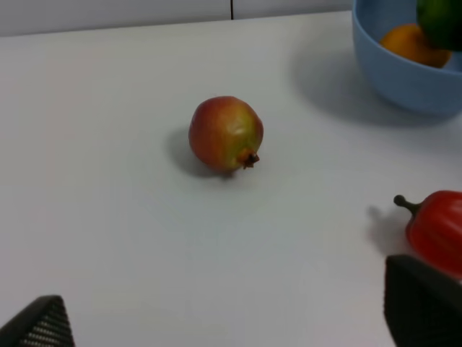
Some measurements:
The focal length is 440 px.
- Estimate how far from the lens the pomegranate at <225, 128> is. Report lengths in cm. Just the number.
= 36.0
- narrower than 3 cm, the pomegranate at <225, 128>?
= Nope.
